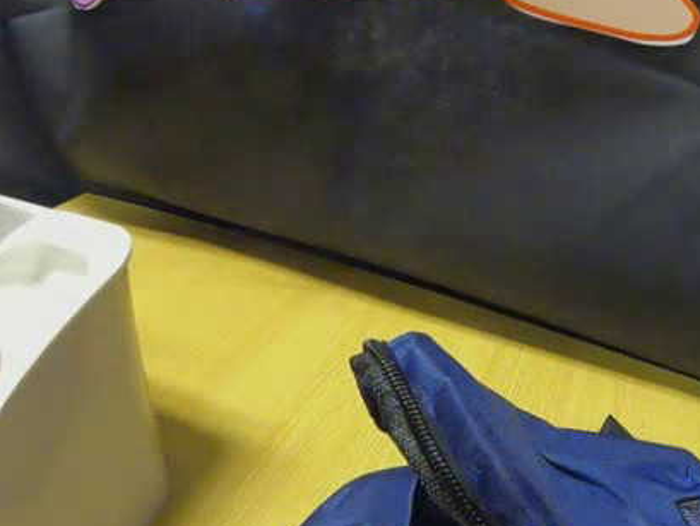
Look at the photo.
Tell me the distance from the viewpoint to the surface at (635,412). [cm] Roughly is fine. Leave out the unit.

44

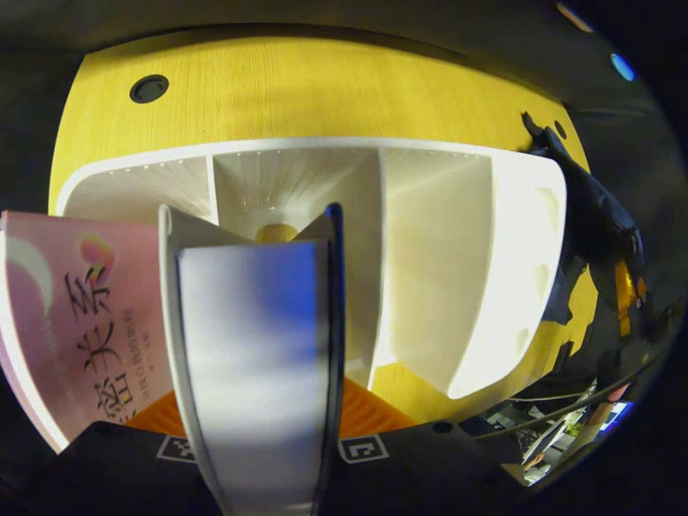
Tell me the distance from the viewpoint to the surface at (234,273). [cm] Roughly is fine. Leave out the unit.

6

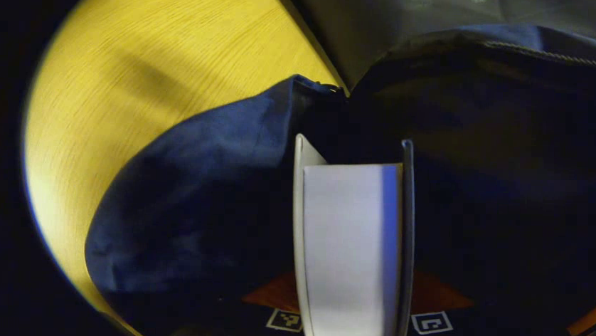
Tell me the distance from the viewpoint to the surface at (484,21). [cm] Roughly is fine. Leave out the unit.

15

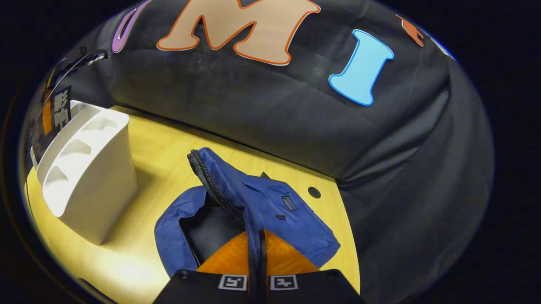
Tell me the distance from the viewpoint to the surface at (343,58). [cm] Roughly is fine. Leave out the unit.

34

